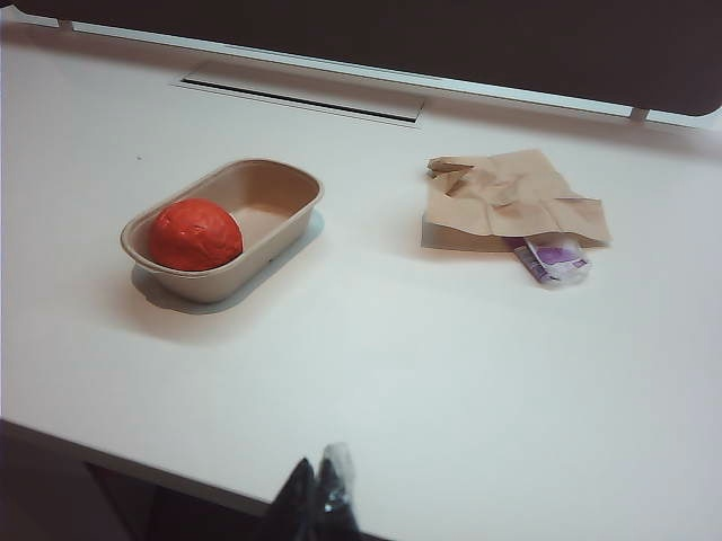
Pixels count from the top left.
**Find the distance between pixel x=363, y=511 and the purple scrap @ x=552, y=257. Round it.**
30 cm.

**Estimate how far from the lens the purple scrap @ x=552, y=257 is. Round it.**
50 cm.

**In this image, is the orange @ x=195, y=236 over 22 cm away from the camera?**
Yes.

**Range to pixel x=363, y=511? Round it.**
31 cm.

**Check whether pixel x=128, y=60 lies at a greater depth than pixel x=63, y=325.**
Yes.

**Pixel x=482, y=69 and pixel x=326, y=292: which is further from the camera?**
Pixel x=482, y=69.

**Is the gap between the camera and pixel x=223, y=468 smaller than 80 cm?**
Yes.

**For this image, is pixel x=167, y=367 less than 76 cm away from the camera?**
Yes.

